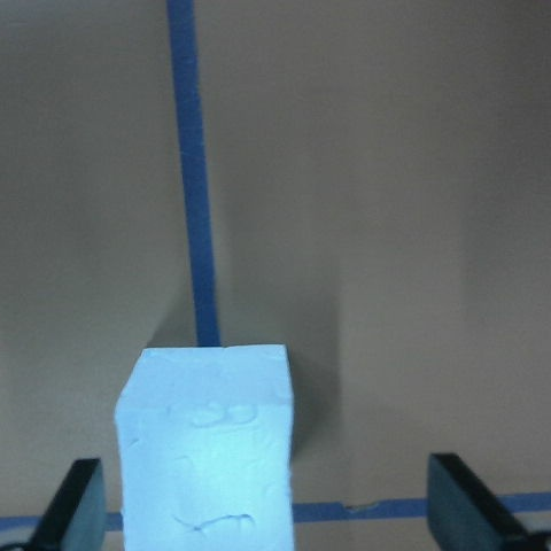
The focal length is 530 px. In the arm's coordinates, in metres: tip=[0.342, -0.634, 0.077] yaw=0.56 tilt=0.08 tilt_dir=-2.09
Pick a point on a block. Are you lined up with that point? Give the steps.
Block: pixel (203, 413)
Spot straight below the gripper: (262, 445)
Error right in the picture ≈ -0.018 m
Error up in the picture ≈ 0.010 m
Picture right, in the arm's axes = (cos(yaw), sin(yaw)) = (cos(0.56), sin(0.56)) = (0.847, 0.531)
Picture up, in the arm's axes = (-sin(yaw), cos(yaw)) = (-0.531, 0.847)
Move = error right · picture right + error up · picture up = -0.018 · (0.847, 0.531) + 0.010 · (-0.531, 0.847) = (-0.021, -0.001) m
Goal = tip + move = (0.342, -0.634) + (-0.021, -0.001) = (0.321, -0.635) m
Length of the move = √((-0.021)² + (-0.001)²) = 0.021 m
Lined up (within 0.02 m)? 0.021 ≥ 0.02, so no
